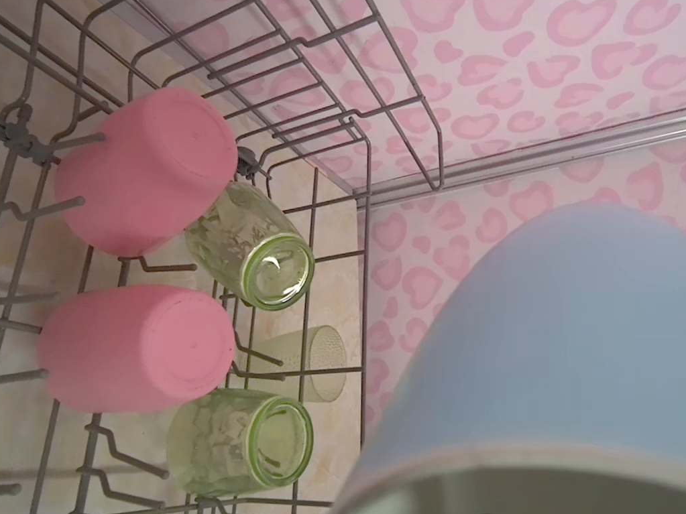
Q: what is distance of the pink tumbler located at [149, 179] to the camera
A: 25.4cm
